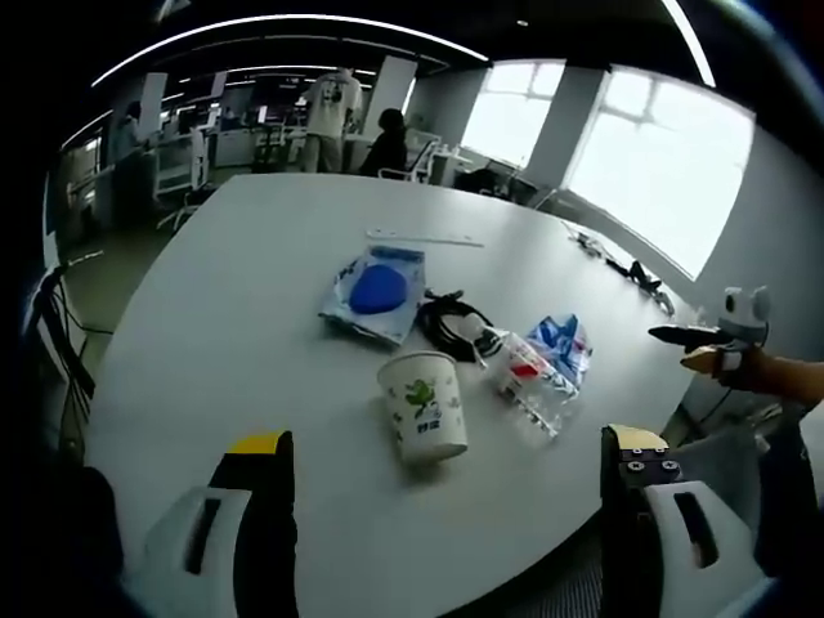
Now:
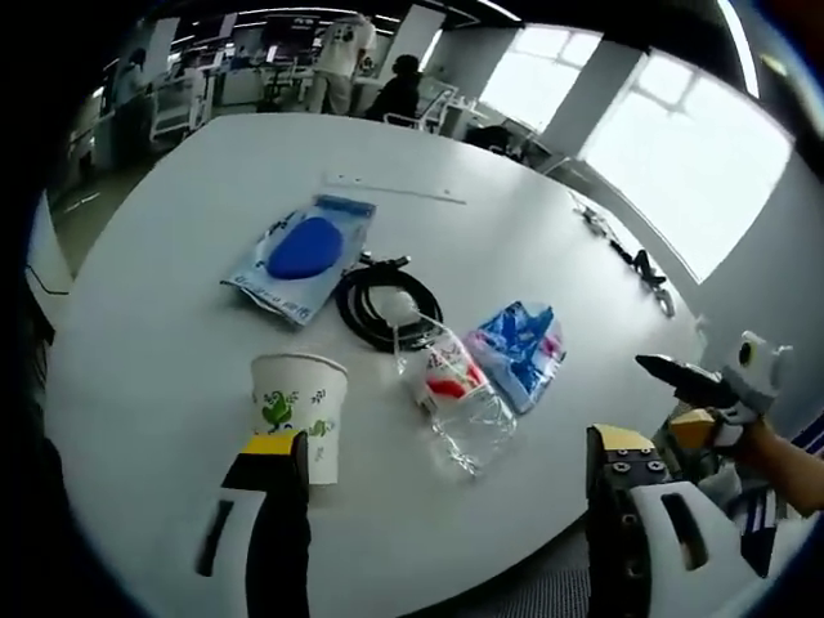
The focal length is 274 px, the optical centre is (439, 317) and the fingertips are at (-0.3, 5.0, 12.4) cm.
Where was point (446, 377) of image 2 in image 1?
[523, 362]
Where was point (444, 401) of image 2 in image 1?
[525, 380]
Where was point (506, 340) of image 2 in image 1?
[547, 345]
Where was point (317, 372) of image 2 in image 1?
[443, 364]
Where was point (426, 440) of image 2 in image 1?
[512, 419]
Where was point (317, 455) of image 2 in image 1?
[457, 422]
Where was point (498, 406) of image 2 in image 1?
[563, 380]
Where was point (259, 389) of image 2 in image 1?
[397, 384]
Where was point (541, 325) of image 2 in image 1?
[570, 330]
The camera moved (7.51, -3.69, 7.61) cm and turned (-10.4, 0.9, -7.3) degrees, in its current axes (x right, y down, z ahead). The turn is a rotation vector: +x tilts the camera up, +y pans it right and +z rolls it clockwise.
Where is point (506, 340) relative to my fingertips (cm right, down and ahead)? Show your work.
Same point in image 1: (547, 345)
Lens distortion: too large to triangulate
Depth by eye: about 32.1 cm
Right of the camera: about 8.1 cm
Down from the camera: about 2.8 cm
Offset = (right, down, depth) - fingertips = (8.1, 2.8, 32.1) - (-0.3, 5.0, 12.4) = (8.4, -2.2, 19.7) cm
Between the fingers? no
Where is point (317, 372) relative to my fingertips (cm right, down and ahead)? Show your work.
Same point in image 1: (443, 364)
Lens distortion: too large to triangulate
Depth by eye: about 15.8 cm
Right of the camera: about -7.7 cm
Down from the camera: about 3.5 cm
Offset = (right, down, depth) - fingertips = (-7.7, 3.5, 15.8) - (-0.3, 5.0, 12.4) = (-7.4, -1.5, 3.4) cm
Between the fingers? no
